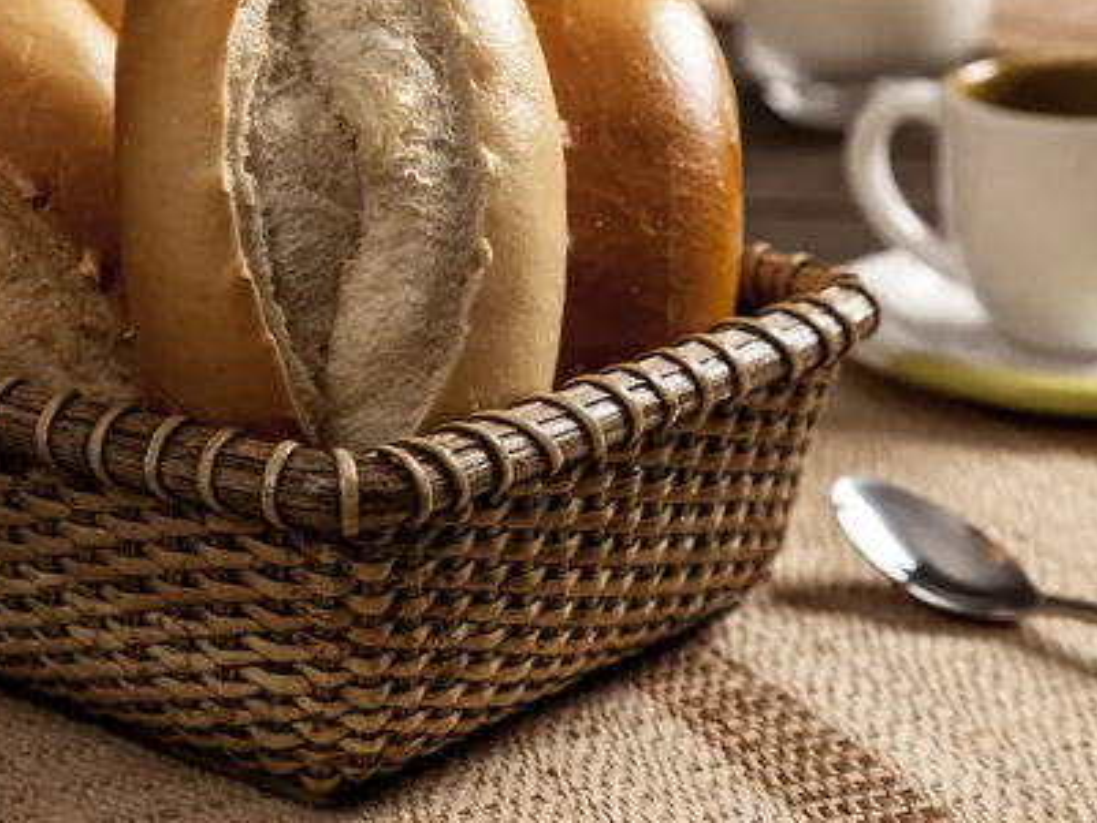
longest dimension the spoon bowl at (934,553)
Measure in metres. 0.048m
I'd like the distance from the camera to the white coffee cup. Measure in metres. 0.855m
